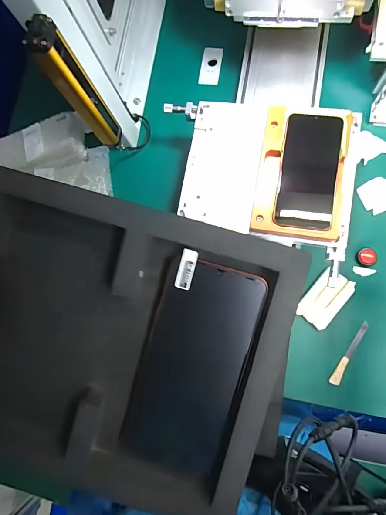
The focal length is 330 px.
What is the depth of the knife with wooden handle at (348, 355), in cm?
52.0
